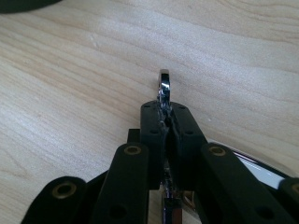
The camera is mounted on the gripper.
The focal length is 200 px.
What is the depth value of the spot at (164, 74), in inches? 4.1 in.
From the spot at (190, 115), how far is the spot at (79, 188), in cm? 5.1 cm.
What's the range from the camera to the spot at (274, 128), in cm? 11.3 cm.
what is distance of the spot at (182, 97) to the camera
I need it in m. 0.112 m.
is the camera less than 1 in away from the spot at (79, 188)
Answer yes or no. No.
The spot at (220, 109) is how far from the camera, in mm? 112 mm.
